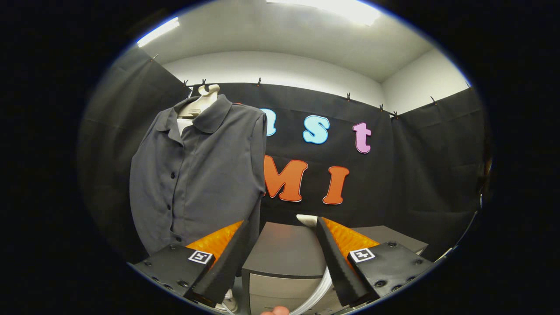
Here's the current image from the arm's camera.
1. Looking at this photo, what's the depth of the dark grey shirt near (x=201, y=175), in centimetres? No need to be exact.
Around 29 cm.
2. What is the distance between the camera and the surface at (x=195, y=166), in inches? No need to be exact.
Around 12 in.
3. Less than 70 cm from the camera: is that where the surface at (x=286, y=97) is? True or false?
False.
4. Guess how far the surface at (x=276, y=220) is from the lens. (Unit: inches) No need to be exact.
Around 37 in.
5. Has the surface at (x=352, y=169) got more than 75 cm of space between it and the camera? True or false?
True.
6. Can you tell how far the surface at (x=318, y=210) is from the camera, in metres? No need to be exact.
Around 0.96 m.
